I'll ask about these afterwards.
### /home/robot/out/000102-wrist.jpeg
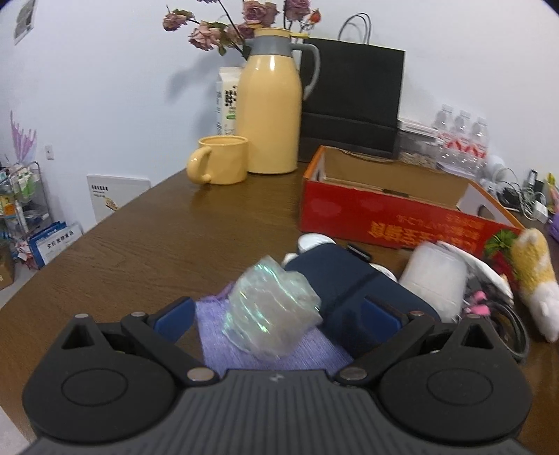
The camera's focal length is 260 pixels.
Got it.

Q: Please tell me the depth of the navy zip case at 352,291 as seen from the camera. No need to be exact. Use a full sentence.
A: In this image, the depth of the navy zip case at 352,291 is roughly 19 cm.
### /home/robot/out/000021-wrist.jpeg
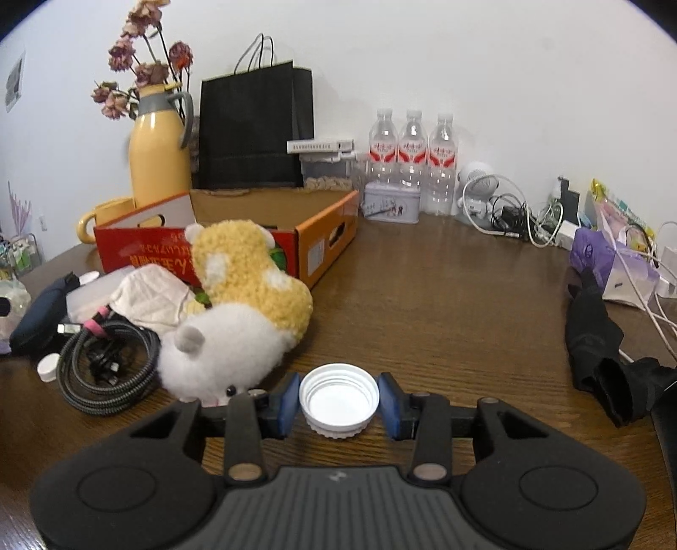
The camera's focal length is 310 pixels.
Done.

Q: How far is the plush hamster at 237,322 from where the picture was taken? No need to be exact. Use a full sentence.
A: The distance from the camera to the plush hamster at 237,322 is 17 cm.
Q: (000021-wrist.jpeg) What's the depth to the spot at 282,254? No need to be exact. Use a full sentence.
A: The distance between the camera and the spot at 282,254 comes out to 27 cm.
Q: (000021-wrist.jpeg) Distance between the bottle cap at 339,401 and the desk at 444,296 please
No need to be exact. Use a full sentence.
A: Between the bottle cap at 339,401 and the desk at 444,296, the distance is 21 cm.
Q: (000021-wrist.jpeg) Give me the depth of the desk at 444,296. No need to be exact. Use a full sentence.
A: The desk at 444,296 has a depth from the camera of 32 cm.
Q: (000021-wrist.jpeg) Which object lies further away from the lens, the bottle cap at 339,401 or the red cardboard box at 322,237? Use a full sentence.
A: Checking the bottle cap at 339,401 against the red cardboard box at 322,237, the farther from the camera turns out to be the red cardboard box.
